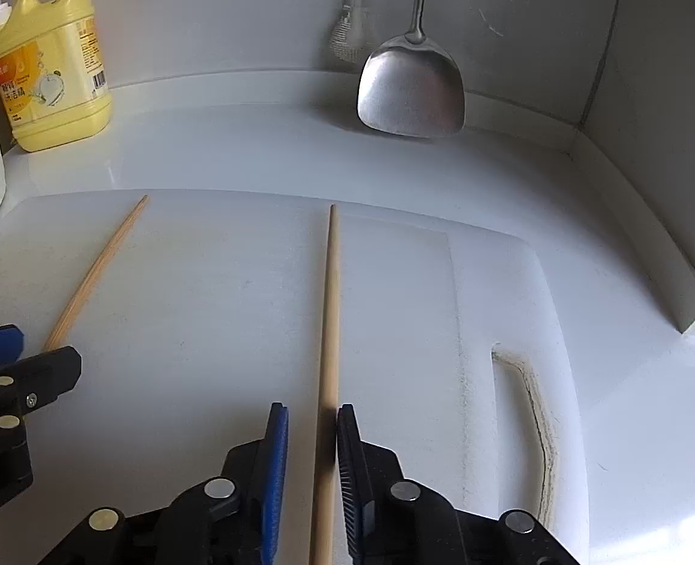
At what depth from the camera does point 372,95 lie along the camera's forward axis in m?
0.30

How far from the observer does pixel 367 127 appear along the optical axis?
33.5 cm

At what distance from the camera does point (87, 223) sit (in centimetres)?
19.6

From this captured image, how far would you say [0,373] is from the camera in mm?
76

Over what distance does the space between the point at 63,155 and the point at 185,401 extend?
0.35 meters

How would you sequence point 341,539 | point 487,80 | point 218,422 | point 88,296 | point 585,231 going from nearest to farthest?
point 341,539 < point 218,422 < point 88,296 < point 585,231 < point 487,80

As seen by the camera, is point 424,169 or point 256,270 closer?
point 256,270

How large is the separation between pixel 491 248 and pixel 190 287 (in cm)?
16.5

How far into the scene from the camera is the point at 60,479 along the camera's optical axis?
0.304 ft

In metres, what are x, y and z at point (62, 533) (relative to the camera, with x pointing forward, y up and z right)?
(0.079, -0.085, -0.099)

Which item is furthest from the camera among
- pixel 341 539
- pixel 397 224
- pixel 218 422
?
pixel 397 224

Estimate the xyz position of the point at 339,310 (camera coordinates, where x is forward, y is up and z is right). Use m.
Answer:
(0.162, -0.012, -0.003)

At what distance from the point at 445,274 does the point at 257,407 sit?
0.11 metres

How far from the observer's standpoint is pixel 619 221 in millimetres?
290

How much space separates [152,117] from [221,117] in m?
0.09

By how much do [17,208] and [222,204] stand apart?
0.20m

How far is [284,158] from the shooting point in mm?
275

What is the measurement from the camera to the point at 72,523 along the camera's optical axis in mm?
83

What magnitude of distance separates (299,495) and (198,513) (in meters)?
0.05

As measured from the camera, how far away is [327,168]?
0.27m

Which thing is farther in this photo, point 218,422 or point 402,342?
point 402,342

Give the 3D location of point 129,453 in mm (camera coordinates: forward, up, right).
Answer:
(106, -60, -78)

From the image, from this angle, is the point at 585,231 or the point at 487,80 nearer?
the point at 585,231
